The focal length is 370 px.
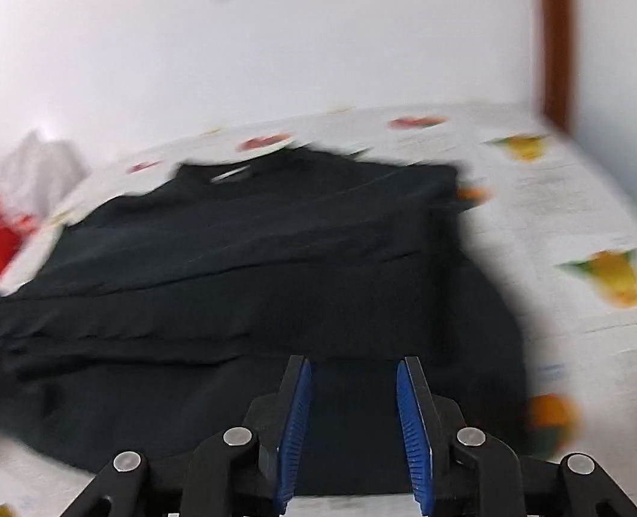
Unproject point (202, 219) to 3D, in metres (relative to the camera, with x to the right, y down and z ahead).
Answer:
(-0.121, -0.041, 0.376)

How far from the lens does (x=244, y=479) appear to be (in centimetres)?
6.6

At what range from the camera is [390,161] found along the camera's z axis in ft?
1.344

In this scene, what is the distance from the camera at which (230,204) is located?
391 millimetres

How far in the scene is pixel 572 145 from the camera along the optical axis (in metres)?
0.388

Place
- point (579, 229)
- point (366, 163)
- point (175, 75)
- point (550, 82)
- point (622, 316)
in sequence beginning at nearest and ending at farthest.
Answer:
point (622, 316), point (579, 229), point (366, 163), point (550, 82), point (175, 75)

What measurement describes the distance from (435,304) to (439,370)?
1.87 inches

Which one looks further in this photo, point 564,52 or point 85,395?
point 564,52

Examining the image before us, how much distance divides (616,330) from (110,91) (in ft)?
2.690

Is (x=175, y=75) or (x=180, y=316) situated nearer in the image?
(x=180, y=316)

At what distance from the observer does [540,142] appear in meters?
0.403

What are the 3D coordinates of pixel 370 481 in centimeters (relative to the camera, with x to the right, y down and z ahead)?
(2.3, 10.7, 15.5)

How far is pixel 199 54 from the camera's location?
0.547 metres

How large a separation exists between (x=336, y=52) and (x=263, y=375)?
0.516m

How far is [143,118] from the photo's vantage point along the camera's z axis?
0.625 meters

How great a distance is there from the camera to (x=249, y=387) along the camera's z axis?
202 mm

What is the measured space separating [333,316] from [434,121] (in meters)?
0.388
